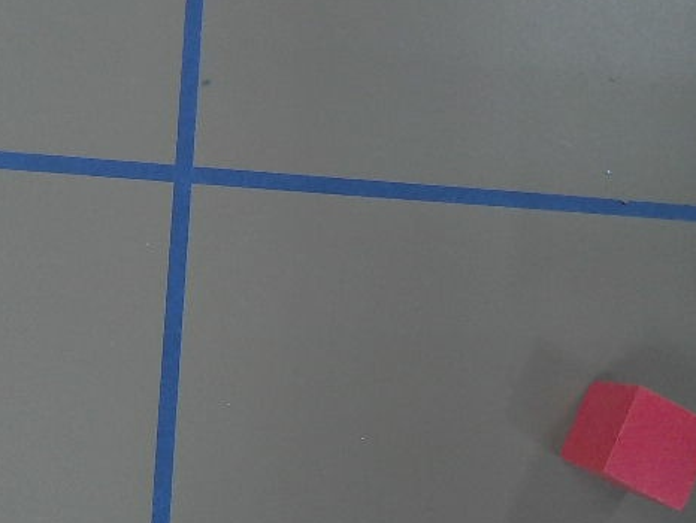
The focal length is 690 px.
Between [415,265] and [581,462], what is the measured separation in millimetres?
146

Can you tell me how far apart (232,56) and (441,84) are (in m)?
0.127

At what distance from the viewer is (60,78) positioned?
39.4 centimetres

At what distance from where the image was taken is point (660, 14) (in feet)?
1.514

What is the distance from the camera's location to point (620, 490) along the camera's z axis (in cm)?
42.5

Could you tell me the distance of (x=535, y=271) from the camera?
43.0 centimetres

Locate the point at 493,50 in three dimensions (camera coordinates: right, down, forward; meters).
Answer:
(0.089, -0.130, 0.440)

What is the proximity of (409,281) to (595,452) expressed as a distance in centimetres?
14.0

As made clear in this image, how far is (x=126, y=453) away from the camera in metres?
0.379

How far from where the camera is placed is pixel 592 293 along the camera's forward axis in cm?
43.5

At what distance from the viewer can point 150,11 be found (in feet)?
1.335

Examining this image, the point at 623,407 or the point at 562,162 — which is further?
the point at 562,162

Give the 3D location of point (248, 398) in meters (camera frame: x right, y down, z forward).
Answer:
(-0.057, 0.079, 0.394)

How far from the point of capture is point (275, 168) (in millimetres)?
410

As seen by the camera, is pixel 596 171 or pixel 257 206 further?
pixel 596 171

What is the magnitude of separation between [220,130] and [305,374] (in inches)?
5.95

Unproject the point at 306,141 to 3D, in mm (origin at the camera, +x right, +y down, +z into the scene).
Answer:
(-25, -71, 415)

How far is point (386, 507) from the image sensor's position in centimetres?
40.1

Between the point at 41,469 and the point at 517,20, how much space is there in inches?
15.32

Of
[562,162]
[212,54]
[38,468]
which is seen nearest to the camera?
[38,468]

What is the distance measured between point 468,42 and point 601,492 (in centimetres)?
28.5

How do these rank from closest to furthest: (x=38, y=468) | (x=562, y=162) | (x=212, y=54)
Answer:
1. (x=38, y=468)
2. (x=212, y=54)
3. (x=562, y=162)
